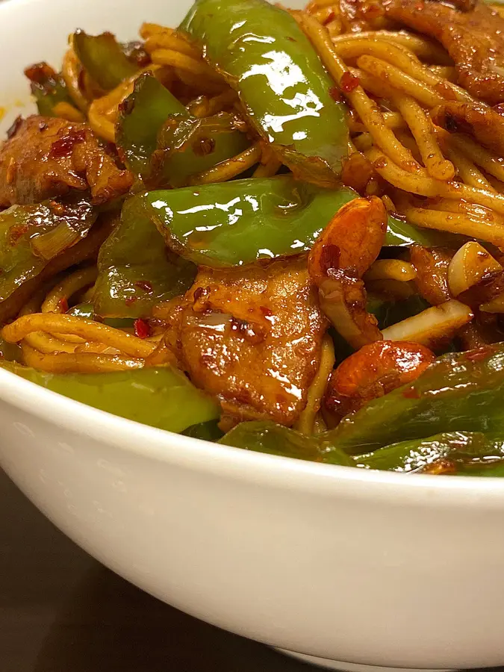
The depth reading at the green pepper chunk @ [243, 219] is 24.3 cm.
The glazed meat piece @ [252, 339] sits 23.2 cm from the camera.
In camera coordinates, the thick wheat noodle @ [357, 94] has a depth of 26.2 cm.
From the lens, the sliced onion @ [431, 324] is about 23.3 cm away.
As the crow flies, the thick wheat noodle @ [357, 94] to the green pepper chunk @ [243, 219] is 4.3 cm.
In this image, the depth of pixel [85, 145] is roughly 27.4 cm.
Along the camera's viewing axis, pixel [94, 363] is 23.5 cm out.
